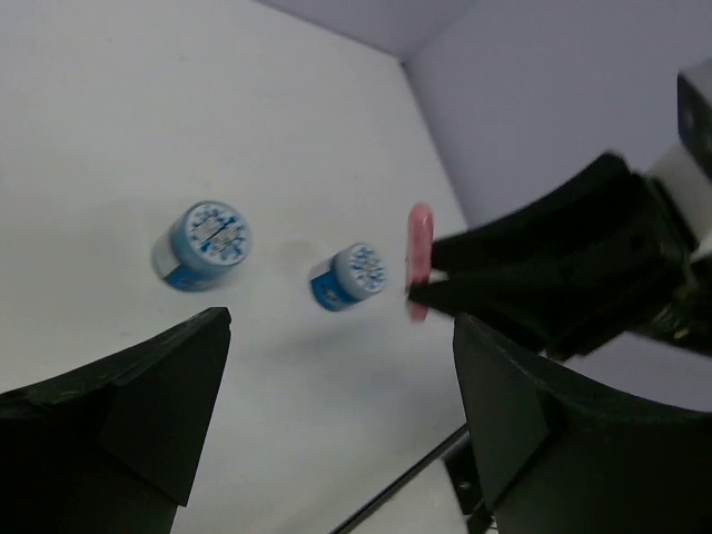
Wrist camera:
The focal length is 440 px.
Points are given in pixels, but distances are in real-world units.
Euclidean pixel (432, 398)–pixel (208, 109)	0.472 m
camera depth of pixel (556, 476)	0.071 m
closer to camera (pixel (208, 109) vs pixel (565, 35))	pixel (208, 109)
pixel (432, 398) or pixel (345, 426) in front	pixel (345, 426)
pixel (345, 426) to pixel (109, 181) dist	0.345 m
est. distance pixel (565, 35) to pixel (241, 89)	0.571 m
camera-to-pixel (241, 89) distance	0.561 m
